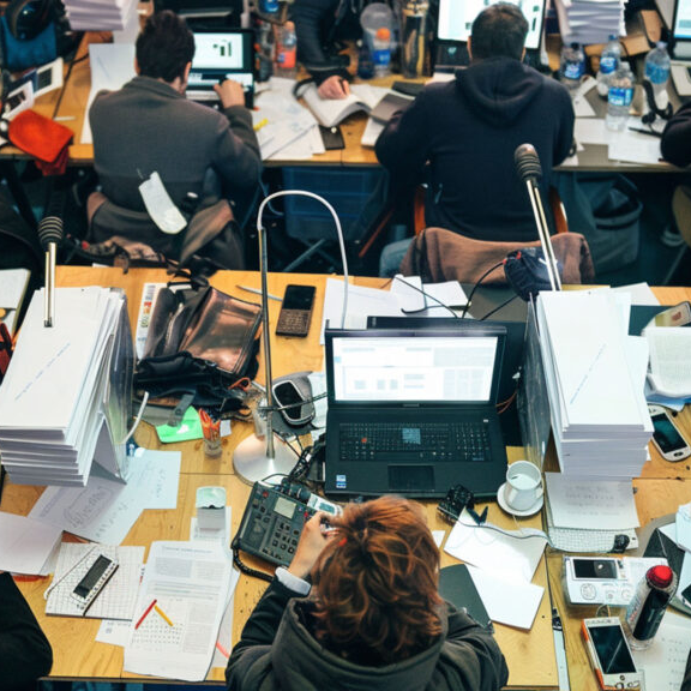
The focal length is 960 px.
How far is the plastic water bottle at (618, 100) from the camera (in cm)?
385.9
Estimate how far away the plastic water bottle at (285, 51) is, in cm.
405.5
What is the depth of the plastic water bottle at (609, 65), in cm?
396.5
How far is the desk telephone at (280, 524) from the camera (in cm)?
240.8
